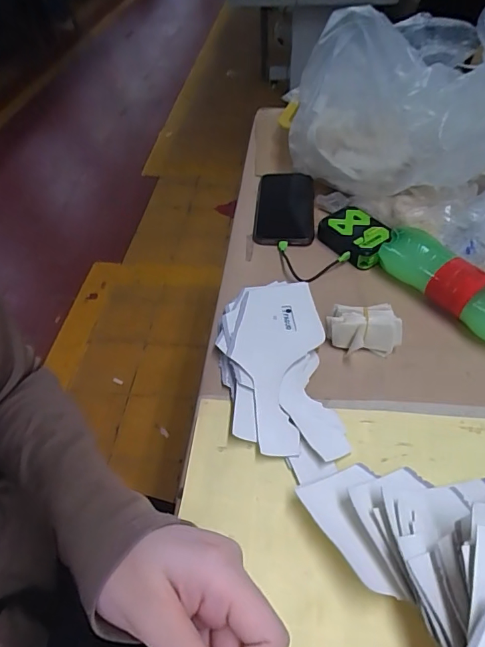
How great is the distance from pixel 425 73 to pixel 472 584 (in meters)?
0.467

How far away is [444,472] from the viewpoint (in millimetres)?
378

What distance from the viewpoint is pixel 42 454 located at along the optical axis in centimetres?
29.8

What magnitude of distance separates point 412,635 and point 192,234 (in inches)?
63.50

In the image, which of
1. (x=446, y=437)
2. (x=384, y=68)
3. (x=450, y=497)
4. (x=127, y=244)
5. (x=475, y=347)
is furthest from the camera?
(x=127, y=244)

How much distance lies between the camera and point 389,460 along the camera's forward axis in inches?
15.11

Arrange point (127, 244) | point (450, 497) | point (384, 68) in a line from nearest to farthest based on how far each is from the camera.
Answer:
point (450, 497), point (384, 68), point (127, 244)

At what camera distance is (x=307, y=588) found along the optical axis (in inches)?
12.64

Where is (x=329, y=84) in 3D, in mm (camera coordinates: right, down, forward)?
(119, -327, 604)

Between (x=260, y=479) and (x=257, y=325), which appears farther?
(x=257, y=325)

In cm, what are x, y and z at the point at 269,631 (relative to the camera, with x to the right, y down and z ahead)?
(1.2, 13.8, 19.7)

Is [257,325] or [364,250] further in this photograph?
[364,250]

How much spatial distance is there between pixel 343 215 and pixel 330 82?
188 mm

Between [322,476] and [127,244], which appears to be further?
[127,244]

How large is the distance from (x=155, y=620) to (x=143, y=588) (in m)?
0.014

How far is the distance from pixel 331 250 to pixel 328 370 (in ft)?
0.621

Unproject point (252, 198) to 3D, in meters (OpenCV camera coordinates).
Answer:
(0.015, -0.185, 0.654)

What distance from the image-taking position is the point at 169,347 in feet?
4.576

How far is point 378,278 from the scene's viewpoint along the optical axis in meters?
0.539

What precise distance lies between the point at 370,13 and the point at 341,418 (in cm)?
46.5

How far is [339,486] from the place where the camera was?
14.26 inches

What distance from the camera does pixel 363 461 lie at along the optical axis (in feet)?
1.266

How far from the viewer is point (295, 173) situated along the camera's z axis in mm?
685
